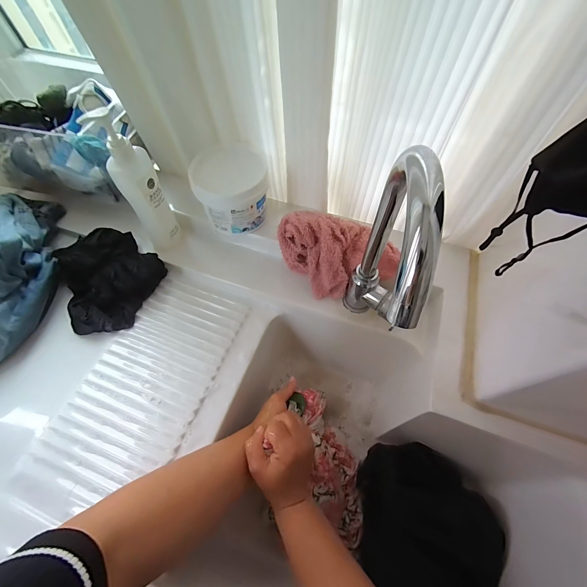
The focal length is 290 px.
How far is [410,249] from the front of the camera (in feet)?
0.608

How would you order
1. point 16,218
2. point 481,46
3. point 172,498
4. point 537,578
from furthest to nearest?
point 16,218 → point 537,578 → point 481,46 → point 172,498

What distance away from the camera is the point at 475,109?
0.379 m

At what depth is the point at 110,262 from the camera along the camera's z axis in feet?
1.614

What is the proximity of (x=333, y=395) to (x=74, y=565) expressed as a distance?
0.439 m

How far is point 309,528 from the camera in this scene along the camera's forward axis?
0.318 meters

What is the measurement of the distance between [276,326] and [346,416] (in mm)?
231

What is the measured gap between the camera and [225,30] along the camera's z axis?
1.109 feet

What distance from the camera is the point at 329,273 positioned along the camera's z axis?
46.3 cm

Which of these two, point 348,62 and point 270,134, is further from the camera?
point 270,134

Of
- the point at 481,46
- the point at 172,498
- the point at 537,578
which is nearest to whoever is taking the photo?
the point at 172,498

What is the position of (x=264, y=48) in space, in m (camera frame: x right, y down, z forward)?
(-0.034, -0.293, 0.343)

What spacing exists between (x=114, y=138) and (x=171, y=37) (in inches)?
5.94

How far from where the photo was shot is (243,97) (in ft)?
1.348

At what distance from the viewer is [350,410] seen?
0.571m

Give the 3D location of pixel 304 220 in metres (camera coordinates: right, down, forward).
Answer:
(0.017, -0.112, 0.438)

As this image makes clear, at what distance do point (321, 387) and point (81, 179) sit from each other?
0.614 meters

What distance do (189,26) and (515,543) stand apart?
82.9 cm

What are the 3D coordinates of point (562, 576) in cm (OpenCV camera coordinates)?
(32.3, 34.1, 34.5)

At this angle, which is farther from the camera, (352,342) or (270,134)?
(352,342)

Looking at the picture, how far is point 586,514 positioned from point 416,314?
39.9cm

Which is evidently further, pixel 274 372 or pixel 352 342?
pixel 274 372

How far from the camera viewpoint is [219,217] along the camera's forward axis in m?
0.485
